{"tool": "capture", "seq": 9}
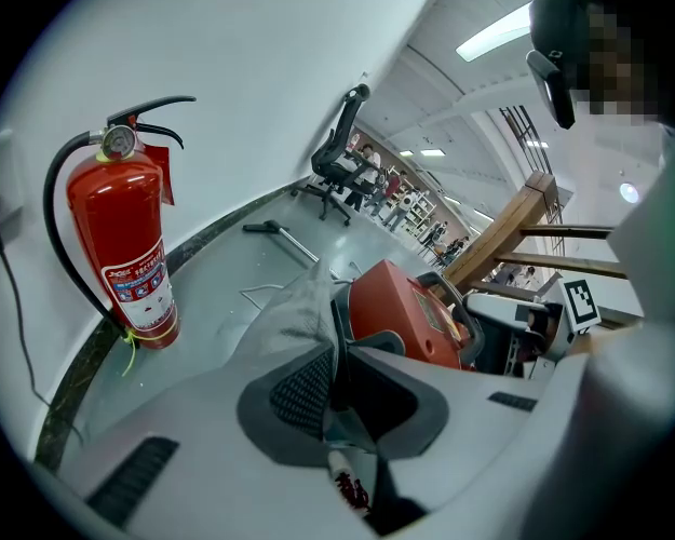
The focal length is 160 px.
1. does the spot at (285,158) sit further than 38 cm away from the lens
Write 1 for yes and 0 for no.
1
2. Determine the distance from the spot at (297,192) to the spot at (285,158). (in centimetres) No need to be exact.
59 cm.
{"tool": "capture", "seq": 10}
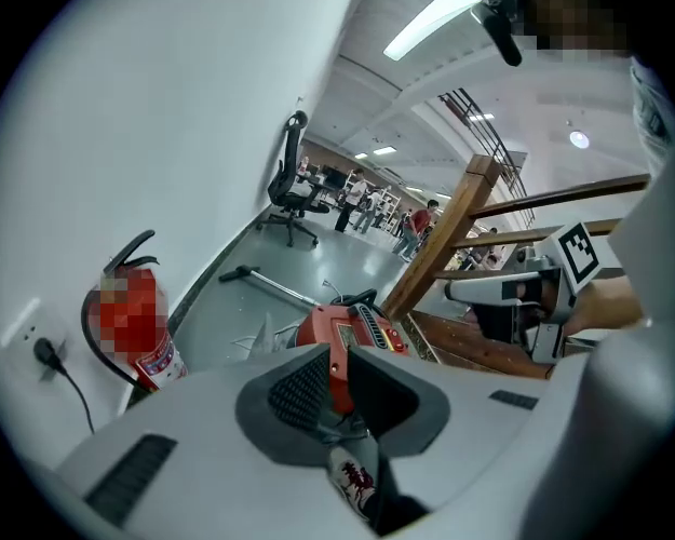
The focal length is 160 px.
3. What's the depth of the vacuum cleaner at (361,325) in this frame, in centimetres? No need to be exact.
31 cm.
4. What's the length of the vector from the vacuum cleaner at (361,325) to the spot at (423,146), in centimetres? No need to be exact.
448 cm.
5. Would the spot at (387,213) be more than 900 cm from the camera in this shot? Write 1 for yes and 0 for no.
0
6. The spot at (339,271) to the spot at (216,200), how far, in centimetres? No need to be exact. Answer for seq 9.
72 cm.
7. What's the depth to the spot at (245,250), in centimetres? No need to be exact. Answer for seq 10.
112 cm.
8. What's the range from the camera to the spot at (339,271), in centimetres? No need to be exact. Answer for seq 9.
98 cm.
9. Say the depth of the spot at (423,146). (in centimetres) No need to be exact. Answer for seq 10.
298 cm.
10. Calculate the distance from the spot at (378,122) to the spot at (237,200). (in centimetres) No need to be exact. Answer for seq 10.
361 cm.
